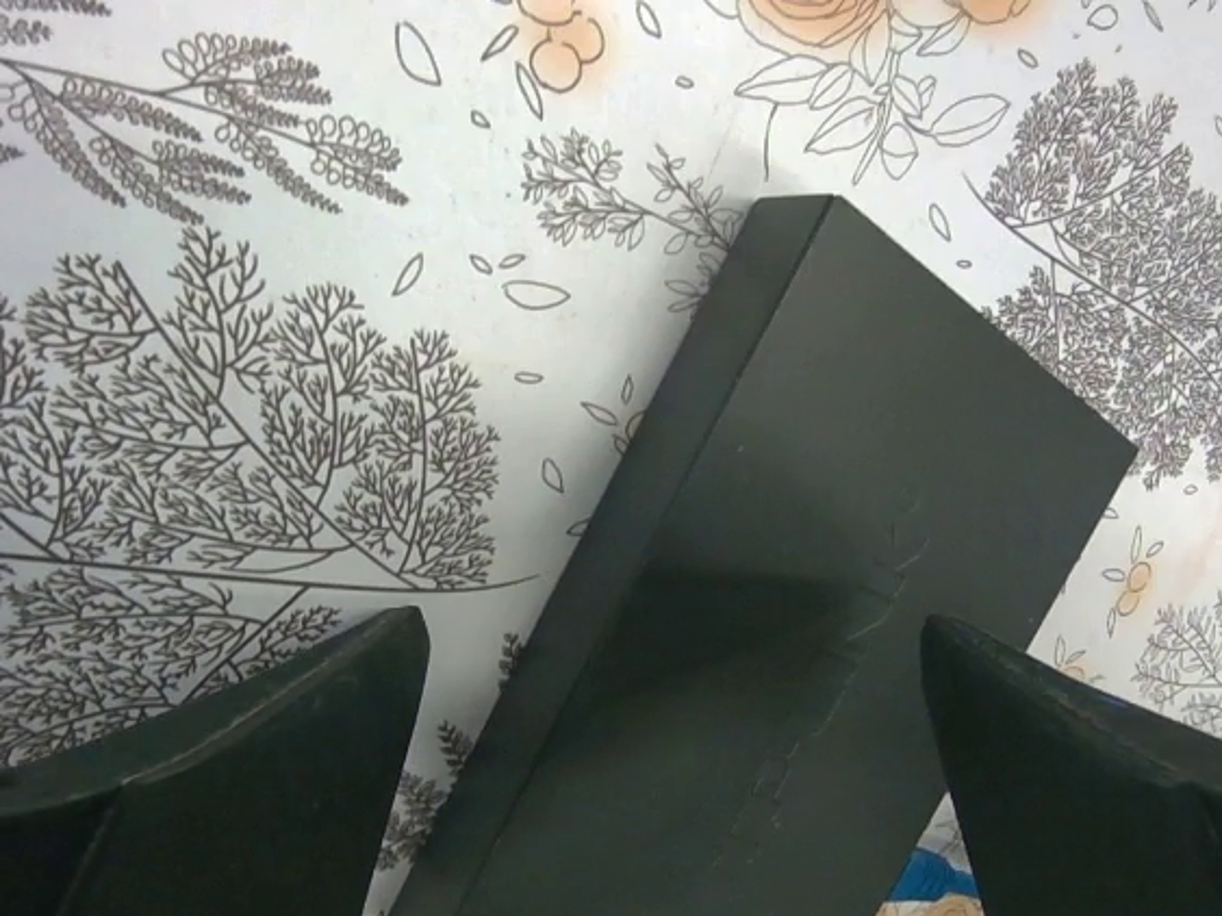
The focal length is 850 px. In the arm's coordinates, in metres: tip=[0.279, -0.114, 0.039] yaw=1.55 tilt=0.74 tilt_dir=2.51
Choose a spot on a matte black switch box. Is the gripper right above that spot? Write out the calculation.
Matte black switch box: at (697, 793)
Going straight down, the gripper lands at: (669, 631)
Gap right in the picture ≈ 0.005 m
Gap up in the picture ≈ -0.032 m
Picture right, in the arm's axes = (cos(yaw), sin(yaw)) = (cos(1.55), sin(1.55)) = (0.021, 1.000)
Picture up, in the arm's axes = (-sin(yaw), cos(yaw)) = (-1.000, 0.021)
Move = gap right × picture right + gap up × picture up = 0.005 × (0.021, 1.000) + (-0.032) × (-1.000, 0.021) = (0.032, 0.004) m
Goal = tip + move = (0.279, -0.114) + (0.032, 0.004) = (0.311, -0.110) m
Length of the move = √(0.032² + 0.004²) = 0.032 m
Lined up (within 0.02 m)? 0.032 ≥ 0.02, so no
